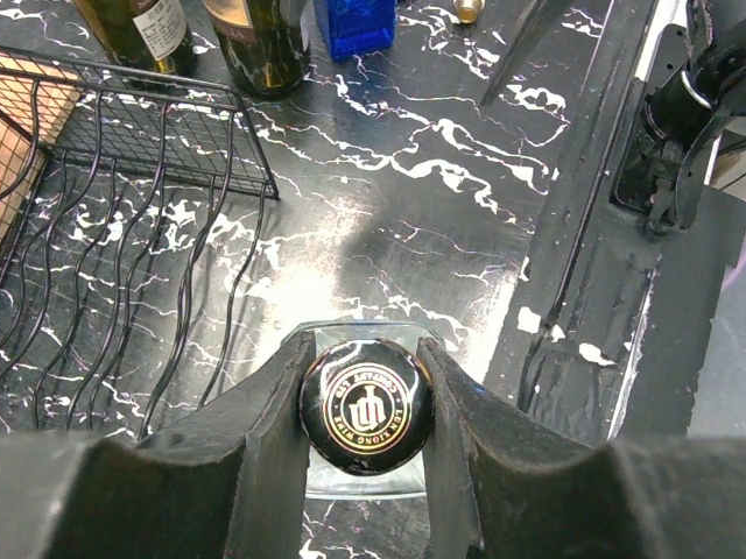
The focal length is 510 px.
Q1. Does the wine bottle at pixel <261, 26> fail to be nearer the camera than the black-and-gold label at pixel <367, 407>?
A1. yes

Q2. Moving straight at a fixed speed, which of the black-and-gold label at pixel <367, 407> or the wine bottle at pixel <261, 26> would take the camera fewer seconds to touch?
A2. the black-and-gold label

